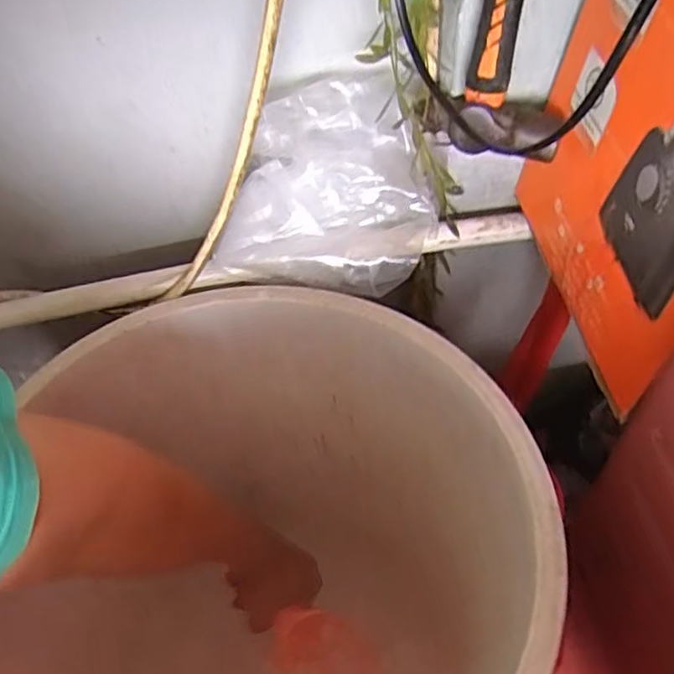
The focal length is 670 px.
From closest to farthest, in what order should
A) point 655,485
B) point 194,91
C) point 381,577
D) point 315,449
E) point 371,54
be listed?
point 655,485, point 371,54, point 194,91, point 315,449, point 381,577

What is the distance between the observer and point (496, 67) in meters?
0.434

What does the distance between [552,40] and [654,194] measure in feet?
0.492

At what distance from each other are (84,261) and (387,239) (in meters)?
0.270

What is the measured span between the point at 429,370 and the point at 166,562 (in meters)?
0.234

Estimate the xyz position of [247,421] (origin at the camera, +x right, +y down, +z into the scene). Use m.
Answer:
(-0.084, 0.079, 0.616)

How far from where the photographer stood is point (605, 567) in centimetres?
44.9

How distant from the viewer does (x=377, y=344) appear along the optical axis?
51.1 centimetres

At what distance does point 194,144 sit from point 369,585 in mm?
526

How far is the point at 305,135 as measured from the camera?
49.3 centimetres

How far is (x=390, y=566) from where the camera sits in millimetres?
752

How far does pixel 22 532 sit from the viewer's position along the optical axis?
0.990 feet

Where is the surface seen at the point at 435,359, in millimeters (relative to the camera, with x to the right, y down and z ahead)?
(70, 16, 478)

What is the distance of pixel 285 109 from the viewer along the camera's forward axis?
0.466 meters

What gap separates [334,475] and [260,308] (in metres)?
0.240

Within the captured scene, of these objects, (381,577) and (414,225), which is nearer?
(414,225)

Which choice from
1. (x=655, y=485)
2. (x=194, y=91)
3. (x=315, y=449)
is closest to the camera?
(x=655, y=485)

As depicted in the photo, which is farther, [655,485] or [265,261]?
[265,261]

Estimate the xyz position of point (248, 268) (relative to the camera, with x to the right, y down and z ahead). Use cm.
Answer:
(-6.9, -5.3, 52.0)

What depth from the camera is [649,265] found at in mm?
384

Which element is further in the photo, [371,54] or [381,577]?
[381,577]

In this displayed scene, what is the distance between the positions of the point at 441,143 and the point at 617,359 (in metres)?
0.200

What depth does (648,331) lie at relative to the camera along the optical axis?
0.390 m
